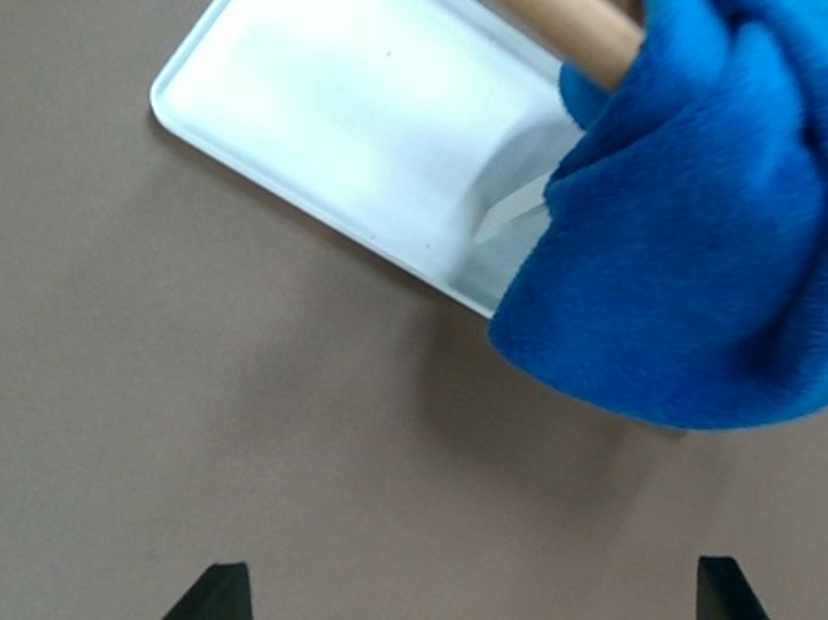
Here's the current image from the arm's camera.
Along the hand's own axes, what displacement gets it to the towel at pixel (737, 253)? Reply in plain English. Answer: It's 6.0 centimetres to the right, 6.9 centimetres up and 1.8 centimetres forward.
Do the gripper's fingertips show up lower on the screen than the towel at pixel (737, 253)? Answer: Yes.
